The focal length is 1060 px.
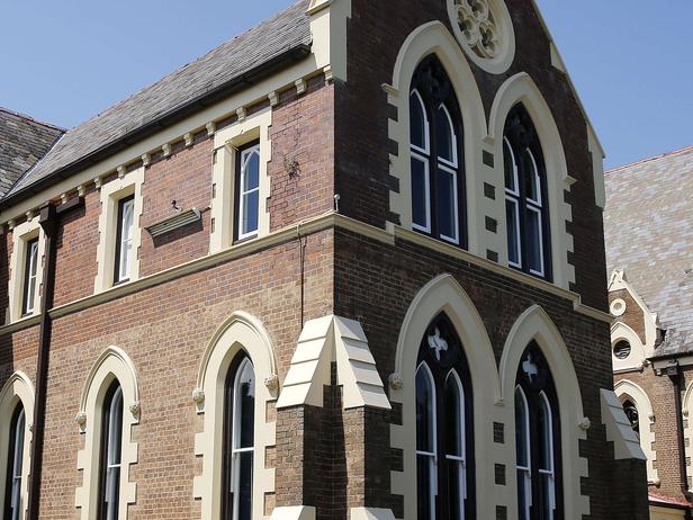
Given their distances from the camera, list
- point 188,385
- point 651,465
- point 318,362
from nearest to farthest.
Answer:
1. point 318,362
2. point 188,385
3. point 651,465

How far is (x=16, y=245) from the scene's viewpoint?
840 inches

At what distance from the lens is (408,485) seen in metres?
14.5

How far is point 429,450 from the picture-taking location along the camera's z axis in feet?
50.6

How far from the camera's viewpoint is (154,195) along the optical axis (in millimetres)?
18187

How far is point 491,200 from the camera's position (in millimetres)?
17848

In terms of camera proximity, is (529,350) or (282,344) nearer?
(282,344)

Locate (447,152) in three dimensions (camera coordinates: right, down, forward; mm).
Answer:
(1617, -1742, 17598)

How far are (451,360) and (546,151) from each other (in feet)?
17.7

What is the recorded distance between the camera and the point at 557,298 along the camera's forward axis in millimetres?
18828

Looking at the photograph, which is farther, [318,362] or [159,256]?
[159,256]

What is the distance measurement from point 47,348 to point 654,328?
18.6 m

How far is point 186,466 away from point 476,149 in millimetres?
6993

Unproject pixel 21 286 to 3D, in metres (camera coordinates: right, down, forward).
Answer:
(-6.56, 0.53, 20.97)

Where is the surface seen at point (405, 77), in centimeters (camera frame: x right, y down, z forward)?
(89, -282, 1668)

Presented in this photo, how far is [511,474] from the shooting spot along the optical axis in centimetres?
1660

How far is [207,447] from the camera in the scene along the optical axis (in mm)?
15497

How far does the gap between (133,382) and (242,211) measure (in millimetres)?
3422

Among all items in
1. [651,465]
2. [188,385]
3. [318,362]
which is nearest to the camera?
[318,362]

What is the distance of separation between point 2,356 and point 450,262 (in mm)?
9687

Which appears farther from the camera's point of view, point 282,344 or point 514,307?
point 514,307

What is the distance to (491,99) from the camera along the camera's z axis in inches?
727

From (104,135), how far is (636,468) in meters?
12.1
